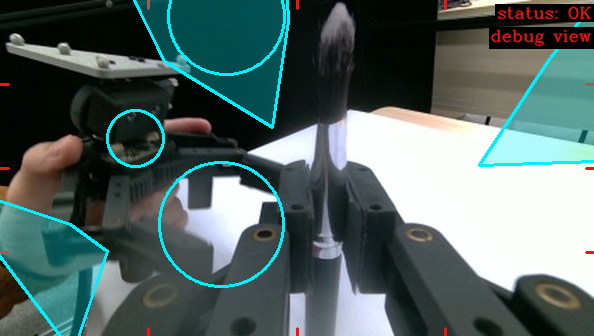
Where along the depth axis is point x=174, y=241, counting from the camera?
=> 12.5 centimetres.
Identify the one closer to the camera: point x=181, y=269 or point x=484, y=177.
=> Point x=181, y=269.
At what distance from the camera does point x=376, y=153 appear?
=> 44.4 centimetres.
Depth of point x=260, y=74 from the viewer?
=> 122.6 centimetres.
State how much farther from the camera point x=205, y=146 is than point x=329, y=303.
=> 13.5 centimetres.
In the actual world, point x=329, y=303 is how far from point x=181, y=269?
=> 6.3 centimetres.
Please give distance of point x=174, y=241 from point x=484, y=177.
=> 34.3 centimetres.
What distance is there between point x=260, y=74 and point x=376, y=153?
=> 89.8 centimetres.
